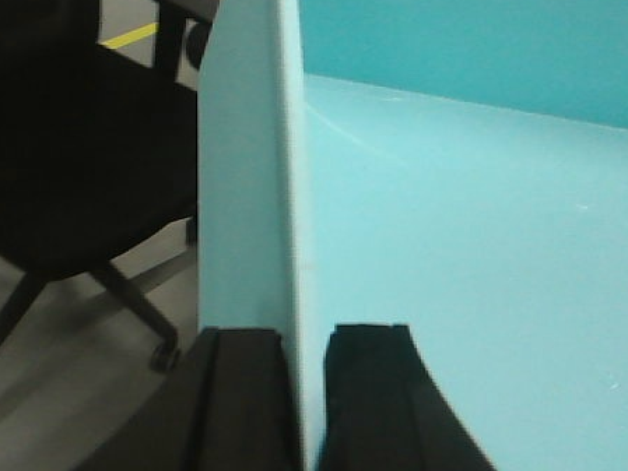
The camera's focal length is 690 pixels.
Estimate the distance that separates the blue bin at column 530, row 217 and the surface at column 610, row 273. 0.035 meters
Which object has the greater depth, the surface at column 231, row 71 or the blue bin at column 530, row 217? the blue bin at column 530, row 217
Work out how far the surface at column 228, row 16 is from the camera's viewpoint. 0.206 meters
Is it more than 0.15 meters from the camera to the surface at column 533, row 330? yes
